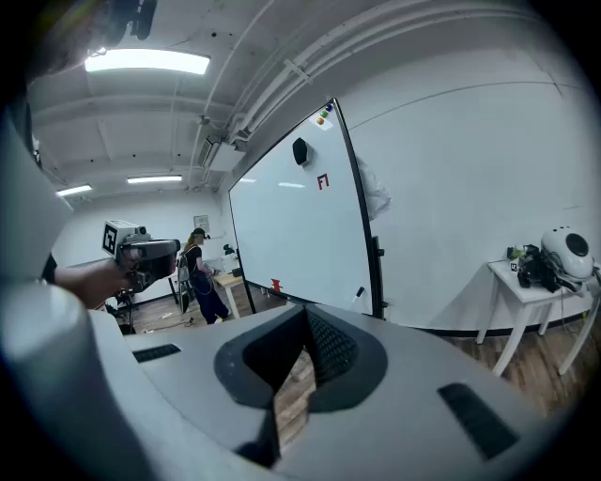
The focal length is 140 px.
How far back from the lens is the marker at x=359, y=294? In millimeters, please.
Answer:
517
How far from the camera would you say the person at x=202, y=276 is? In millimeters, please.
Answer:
1741
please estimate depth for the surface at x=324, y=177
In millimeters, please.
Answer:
553
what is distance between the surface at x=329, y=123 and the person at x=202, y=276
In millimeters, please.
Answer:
2238
